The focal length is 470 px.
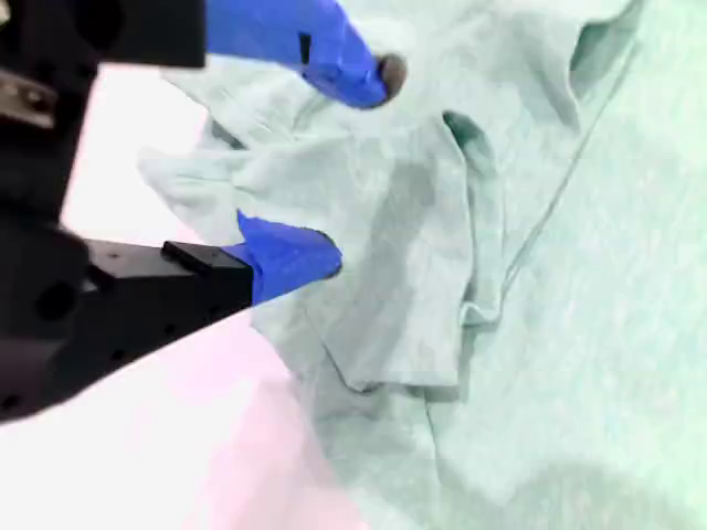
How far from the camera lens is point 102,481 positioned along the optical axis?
0.793ft

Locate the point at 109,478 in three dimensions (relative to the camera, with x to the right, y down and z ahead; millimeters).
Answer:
(-131, 121, 239)

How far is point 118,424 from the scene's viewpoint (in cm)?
24.6

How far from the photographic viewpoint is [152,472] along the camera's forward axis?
22.2 cm

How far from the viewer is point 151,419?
23.2 cm

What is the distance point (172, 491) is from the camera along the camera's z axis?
21.1cm

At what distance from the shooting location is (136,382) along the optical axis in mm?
246

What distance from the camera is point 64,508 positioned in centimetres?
25.4

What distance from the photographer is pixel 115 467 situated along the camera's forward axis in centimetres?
23.8

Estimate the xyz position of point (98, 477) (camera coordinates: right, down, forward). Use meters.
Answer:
(-0.140, 0.123, 0.245)

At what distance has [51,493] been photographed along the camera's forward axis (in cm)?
26.4
